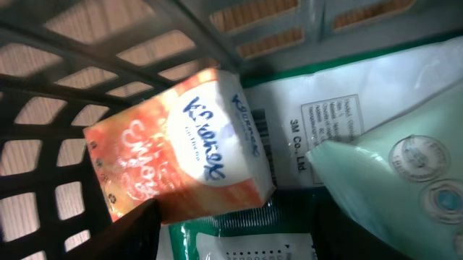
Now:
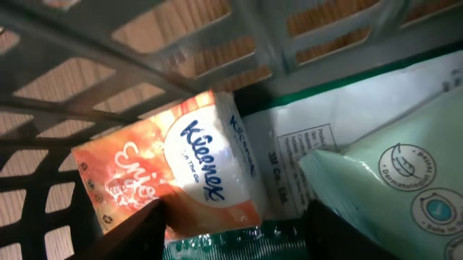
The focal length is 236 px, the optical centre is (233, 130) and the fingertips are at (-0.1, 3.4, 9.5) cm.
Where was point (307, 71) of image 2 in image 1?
[340, 39]
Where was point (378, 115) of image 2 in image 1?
[409, 92]
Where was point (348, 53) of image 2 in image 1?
[386, 22]
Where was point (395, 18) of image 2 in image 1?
out of view
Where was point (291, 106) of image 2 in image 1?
[318, 75]
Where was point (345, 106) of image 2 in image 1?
[375, 78]
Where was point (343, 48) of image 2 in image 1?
[382, 16]
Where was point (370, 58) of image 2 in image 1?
[405, 30]
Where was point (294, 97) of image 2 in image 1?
[322, 66]
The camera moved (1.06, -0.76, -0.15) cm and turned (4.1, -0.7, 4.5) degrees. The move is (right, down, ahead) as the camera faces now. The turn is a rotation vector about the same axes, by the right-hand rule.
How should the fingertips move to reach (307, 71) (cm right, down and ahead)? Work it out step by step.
Same point in image 1: (340, 39)
Lens distortion: small
Corrected for the turn = (340, 39) rotated by (-4.1, 0.7, -4.5) degrees = (334, 49)
Disparity in x = 334 - 307 = 27 px
Pixels from centre = 334 - 233 = 101 px
Depth = (focal length × move right - pixels from centre × move ahead) / disparity = (236 × 1.06 - 101 × (-0.15)) / 27 = (250.16 - (-15.15)) / 27 = 265.31 / 27 = 9.8 cm
Right of the camera = (x - centre x) × depth / focal length = (307 - 233) × 9.8 / 236 = 3.1 cm
Down from the camera = (y - centre y) × depth / focal length = (71 - 130) × 9.8 / 236 = -2.5 cm
From the fingertips = (right, down, depth) - fingertips = (3.1, -2.5, 9.8) - (-0.1, 3.4, 9.5) = (3.2, -5.9, 0.3) cm
Between the fingers? no
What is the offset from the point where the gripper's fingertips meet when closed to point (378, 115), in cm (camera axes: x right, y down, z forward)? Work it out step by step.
Same point in image 1: (409, 92)
Lens distortion: small
Corrected for the turn = (409, 92) rotated by (-4.1, 0.7, -4.5) degrees = (409, 95)
Disparity in x = 409 - 378 = 31 px
Pixels from centre = 409 - 233 = 176 px
Depth = (focal length × move right - pixels from centre × move ahead) / disparity = (236 × 1.06 - 176 × (-0.15)) / 31 = (250.16 - (-26.4)) / 31 = 276.56 / 31 = 8.9 cm
Right of the camera = (x - centre x) × depth / focal length = (378 - 233) × 8.9 / 236 = 5.5 cm
Down from the camera = (y - centre y) × depth / focal length = (115 - 130) × 8.9 / 236 = -0.6 cm
From the fingertips = (right, down, depth) - fingertips = (5.5, -0.6, 8.9) - (-0.1, 3.4, 9.5) = (5.6, -4.0, -0.6) cm
Between the fingers? no
